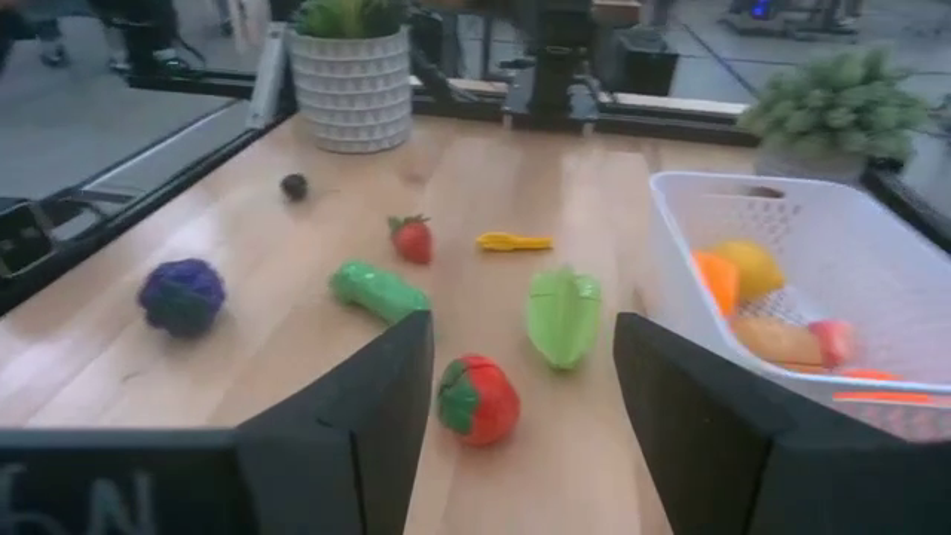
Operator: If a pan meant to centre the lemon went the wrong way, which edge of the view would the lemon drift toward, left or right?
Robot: right
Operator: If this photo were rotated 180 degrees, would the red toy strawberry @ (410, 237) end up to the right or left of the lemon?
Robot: right
